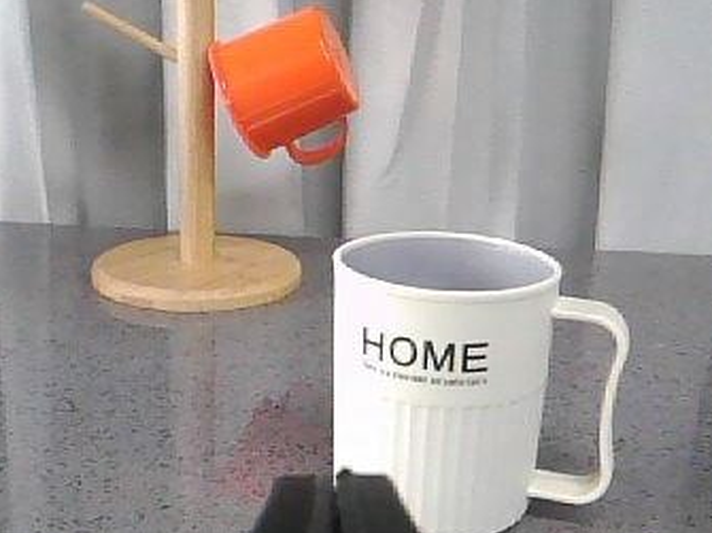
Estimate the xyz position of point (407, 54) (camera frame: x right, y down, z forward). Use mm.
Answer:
(35, -146, 727)

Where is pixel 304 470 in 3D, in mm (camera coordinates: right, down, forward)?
(-21, 84, 426)

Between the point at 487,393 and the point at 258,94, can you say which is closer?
the point at 487,393

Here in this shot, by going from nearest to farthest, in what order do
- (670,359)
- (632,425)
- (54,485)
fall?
(54,485) → (632,425) → (670,359)

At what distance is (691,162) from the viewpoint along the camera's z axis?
734mm

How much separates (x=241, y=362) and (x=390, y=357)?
19.4cm

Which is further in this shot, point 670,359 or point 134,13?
point 134,13

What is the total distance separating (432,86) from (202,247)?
0.662 feet

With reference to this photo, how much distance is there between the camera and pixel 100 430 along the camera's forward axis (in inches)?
17.87

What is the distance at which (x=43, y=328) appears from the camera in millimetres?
570

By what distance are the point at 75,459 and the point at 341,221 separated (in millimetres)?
394

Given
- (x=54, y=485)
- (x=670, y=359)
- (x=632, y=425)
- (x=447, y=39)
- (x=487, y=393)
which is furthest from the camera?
(x=447, y=39)

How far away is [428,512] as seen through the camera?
36.8 cm

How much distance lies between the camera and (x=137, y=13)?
0.762 metres

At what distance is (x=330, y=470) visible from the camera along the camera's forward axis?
42.8 cm

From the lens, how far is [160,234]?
2.557 feet

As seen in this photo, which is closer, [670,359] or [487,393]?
[487,393]

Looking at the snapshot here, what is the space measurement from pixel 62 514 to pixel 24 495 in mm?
22

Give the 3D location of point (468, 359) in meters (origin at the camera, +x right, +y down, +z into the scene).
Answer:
(0.038, 0.031, 0.351)

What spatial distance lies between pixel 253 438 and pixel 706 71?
0.430 metres

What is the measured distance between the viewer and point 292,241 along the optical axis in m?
0.765

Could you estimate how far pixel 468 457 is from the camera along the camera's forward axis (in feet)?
1.189

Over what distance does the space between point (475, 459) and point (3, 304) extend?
0.348 m
